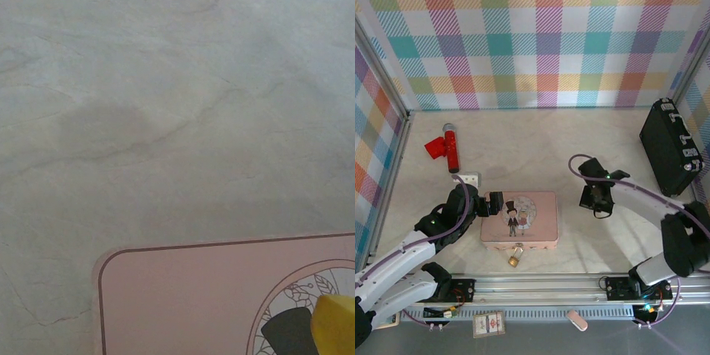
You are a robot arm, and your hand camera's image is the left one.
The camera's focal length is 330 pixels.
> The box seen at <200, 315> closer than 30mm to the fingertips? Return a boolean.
False
